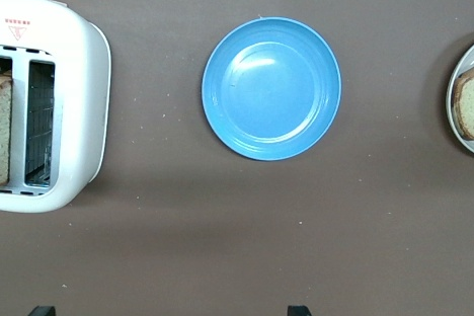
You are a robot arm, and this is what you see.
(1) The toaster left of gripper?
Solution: yes
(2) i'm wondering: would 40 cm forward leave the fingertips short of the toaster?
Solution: no
